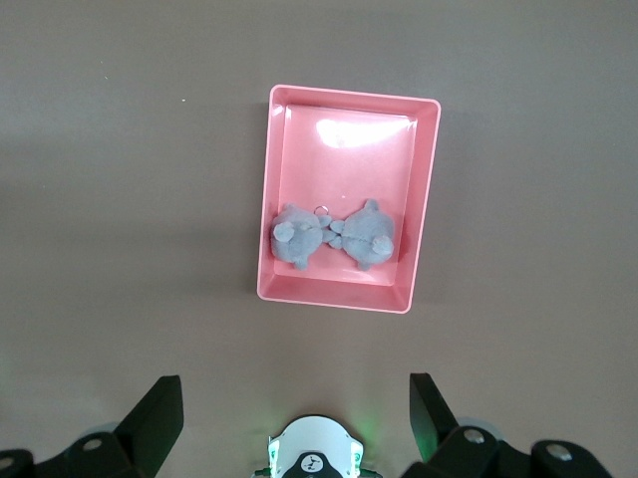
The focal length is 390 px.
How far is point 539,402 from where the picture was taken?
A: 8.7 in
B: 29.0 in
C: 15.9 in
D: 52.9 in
B: 29.0 in

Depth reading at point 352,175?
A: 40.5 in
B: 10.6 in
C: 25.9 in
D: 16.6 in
C: 25.9 in

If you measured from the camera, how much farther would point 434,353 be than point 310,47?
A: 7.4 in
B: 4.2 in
B: 4.2 in

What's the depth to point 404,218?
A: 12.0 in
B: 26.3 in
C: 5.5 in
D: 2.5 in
B: 26.3 in

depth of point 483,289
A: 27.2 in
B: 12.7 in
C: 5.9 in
A: 27.2 in

